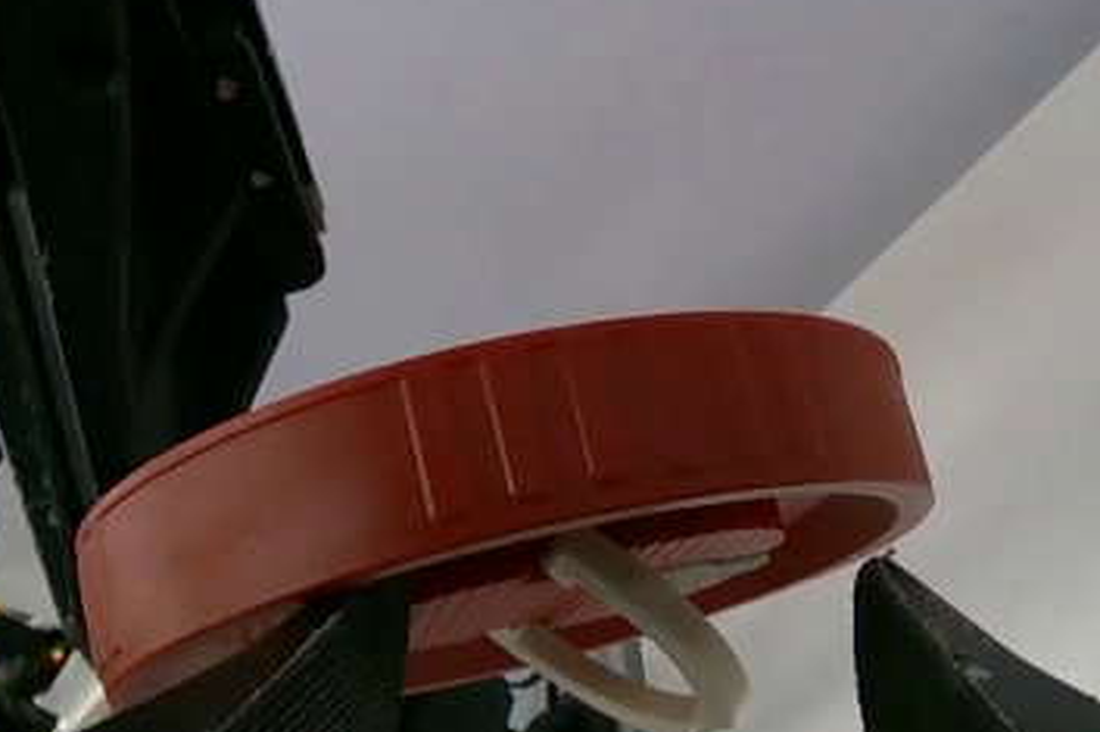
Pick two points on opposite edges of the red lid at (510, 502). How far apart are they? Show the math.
True span ~ 9.9 cm
Edge pixels: (85, 609), (905, 404)
Apparent span = sqrt((905 - 85)**2 + (609 - 404)**2) = 845 px
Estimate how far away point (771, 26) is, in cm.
73.9
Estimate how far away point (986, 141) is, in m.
0.79
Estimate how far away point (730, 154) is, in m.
0.78
